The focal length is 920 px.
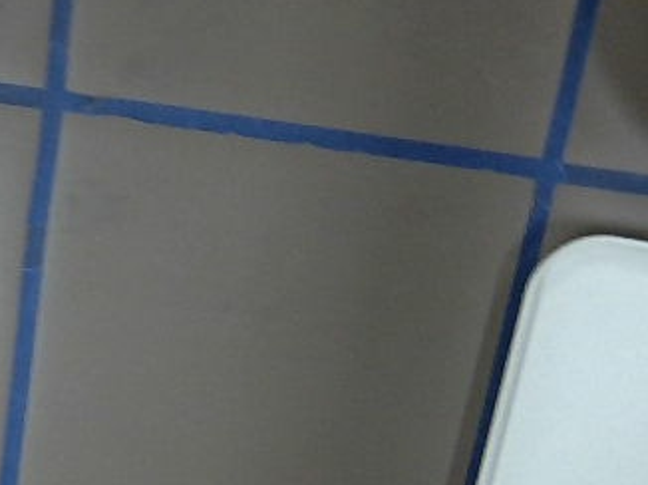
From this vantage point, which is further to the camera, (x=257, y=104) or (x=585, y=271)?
(x=585, y=271)

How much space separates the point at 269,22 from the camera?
0.427 m

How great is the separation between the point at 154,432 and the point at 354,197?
157 mm

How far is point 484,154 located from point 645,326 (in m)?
0.119

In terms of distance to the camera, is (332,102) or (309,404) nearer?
(332,102)

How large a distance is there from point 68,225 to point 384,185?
15.4 cm

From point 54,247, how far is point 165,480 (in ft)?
0.443

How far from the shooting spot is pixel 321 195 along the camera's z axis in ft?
1.467

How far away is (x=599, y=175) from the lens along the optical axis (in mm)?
458

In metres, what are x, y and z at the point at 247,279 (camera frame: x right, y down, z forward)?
(-0.038, 0.018, 0.453)

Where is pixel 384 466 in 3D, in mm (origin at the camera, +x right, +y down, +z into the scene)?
(31, 115, 482)

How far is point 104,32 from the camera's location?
42.0 cm

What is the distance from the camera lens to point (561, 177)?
45.6 centimetres

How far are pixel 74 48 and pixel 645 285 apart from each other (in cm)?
29.6

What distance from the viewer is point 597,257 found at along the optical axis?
1.523 feet

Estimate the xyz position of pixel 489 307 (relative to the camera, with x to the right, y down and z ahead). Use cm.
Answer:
(8.1, 3.2, 46.7)

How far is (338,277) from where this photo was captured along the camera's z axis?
0.457 meters

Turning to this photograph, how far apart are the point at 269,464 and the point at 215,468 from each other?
0.091 ft

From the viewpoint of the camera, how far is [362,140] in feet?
1.453

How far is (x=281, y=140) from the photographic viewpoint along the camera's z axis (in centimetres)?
43.9
